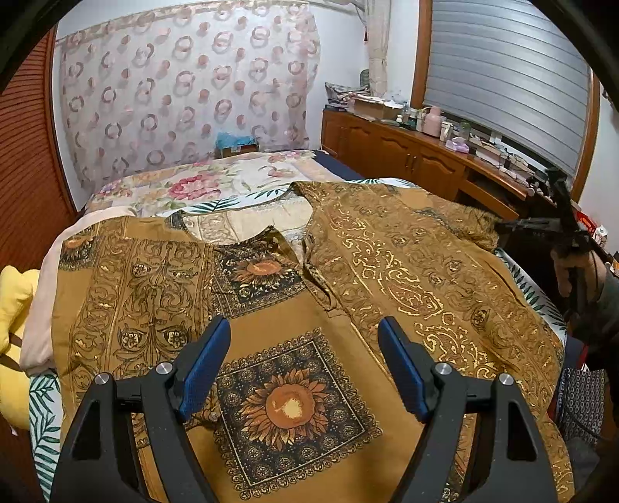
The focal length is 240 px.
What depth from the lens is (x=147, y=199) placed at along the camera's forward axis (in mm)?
930

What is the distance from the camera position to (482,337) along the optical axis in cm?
18.9

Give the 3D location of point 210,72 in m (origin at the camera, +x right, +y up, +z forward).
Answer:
(-0.748, 1.518, 1.368)

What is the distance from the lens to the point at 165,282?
20.2 cm

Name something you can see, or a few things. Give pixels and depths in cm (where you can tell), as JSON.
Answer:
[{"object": "matt mustard cloth shirt", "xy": [348, 310], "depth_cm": 21.3}, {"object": "slatted wooden doors", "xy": [23, 155]}, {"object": "soft floral bedspread", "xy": [217, 186], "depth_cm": 103.1}, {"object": "grey window shutter", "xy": [511, 74]}]

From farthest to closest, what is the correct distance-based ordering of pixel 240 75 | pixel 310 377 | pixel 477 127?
pixel 240 75 → pixel 477 127 → pixel 310 377

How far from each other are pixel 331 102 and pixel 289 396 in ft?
8.114

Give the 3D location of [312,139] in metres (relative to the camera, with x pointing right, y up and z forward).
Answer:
(0.094, 1.237, 2.204)

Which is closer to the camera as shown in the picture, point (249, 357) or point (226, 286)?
point (249, 357)

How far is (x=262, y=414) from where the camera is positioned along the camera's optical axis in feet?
0.456

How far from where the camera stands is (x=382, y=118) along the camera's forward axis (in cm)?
153.6

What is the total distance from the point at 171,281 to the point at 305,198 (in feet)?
0.790

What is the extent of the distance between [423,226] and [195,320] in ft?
1.082

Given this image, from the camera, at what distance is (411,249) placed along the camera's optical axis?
0.290 m

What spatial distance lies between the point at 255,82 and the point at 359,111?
2.998 feet

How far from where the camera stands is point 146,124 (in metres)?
1.380

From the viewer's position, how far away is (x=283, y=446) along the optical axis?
12.2 centimetres

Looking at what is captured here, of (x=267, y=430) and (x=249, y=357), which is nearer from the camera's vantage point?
(x=267, y=430)
